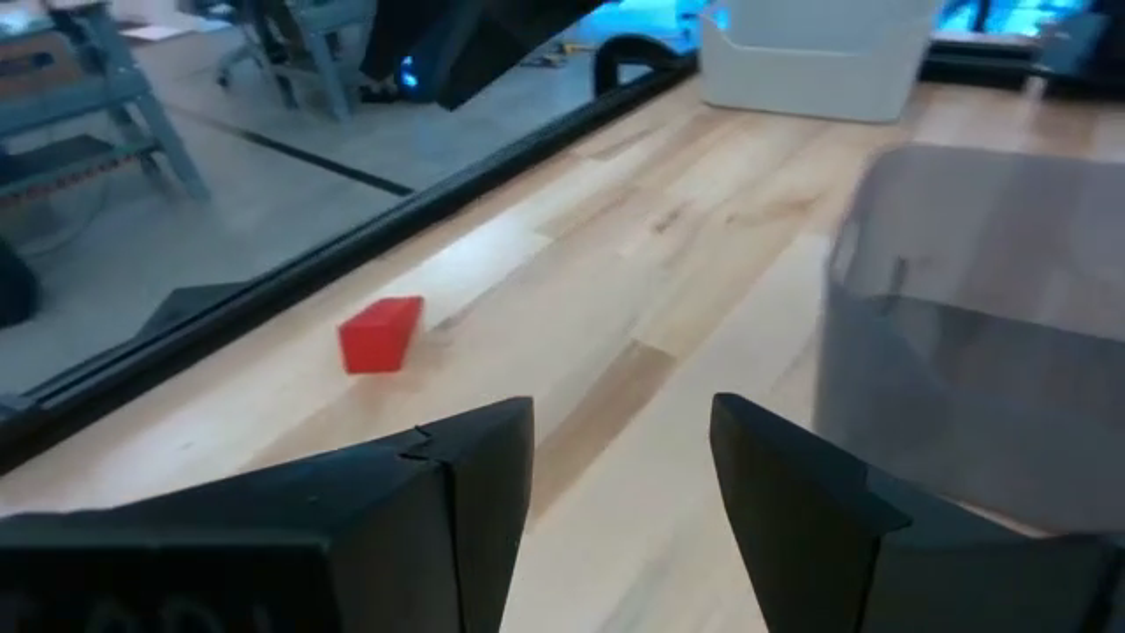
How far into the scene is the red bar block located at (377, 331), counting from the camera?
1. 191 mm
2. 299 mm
2.
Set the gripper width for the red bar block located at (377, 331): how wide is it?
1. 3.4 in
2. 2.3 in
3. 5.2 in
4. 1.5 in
4.
